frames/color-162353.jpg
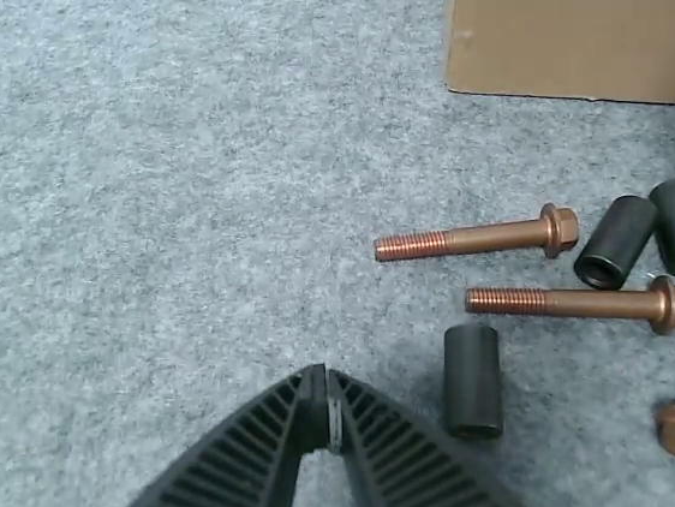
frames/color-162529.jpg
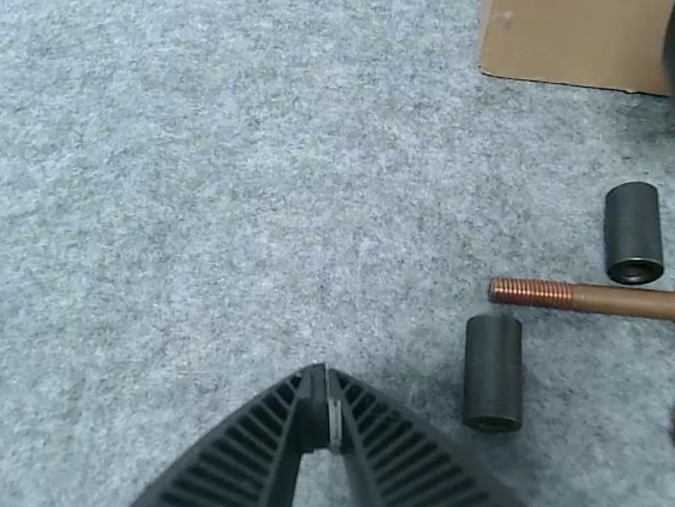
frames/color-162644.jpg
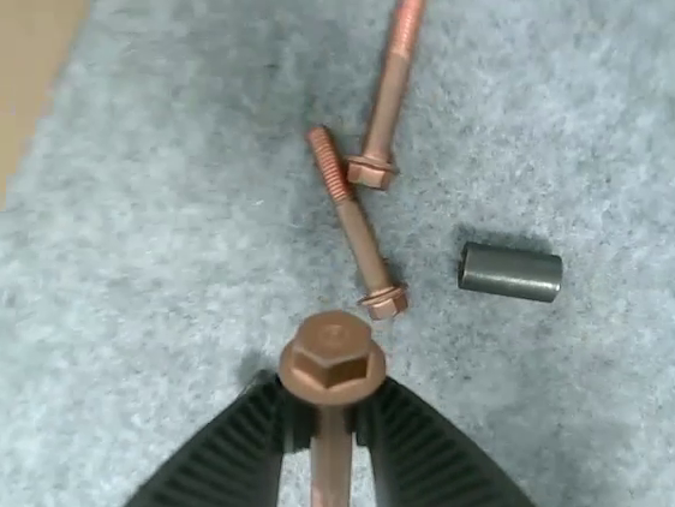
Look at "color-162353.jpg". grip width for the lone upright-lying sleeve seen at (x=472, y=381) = 0.015 m
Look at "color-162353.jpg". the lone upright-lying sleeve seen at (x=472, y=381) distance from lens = 0.141 m
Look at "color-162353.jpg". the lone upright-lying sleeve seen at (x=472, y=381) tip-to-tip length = 0.029 m
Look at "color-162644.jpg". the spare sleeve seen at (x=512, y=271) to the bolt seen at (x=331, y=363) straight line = 0.091 m
